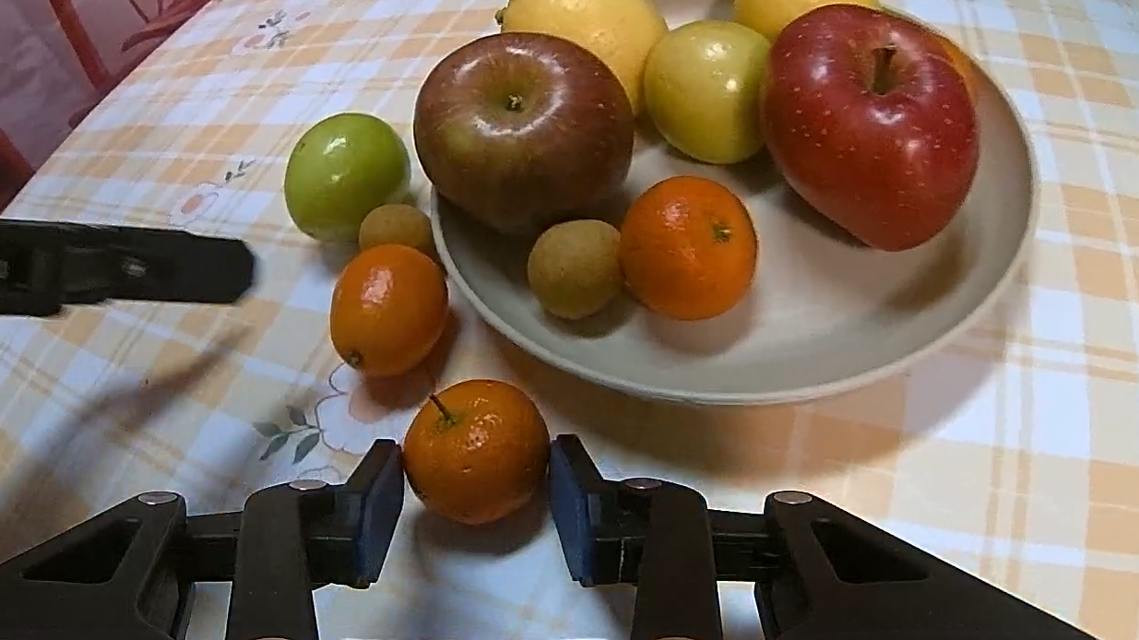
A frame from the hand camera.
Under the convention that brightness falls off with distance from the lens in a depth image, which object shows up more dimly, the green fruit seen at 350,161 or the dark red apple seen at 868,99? the green fruit
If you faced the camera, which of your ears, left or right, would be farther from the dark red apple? right
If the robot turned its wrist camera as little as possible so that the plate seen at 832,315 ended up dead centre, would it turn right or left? right
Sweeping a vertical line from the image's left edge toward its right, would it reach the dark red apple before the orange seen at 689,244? no
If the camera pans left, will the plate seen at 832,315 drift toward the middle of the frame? no
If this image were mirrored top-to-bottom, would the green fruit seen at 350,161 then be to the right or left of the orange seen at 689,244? left
